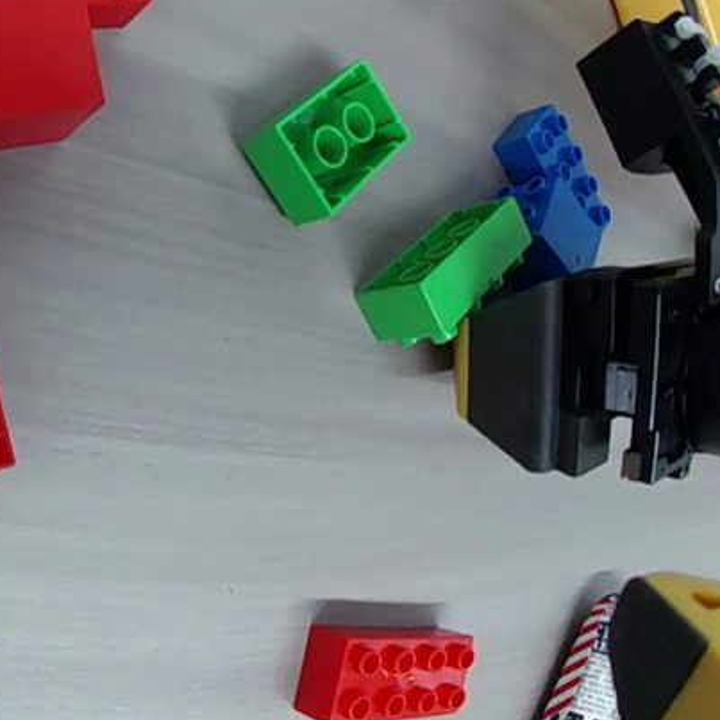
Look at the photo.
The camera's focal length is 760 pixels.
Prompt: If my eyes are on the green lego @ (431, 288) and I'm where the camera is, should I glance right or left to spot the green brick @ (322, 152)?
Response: left

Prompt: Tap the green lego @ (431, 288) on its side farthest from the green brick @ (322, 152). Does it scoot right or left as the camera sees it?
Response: left

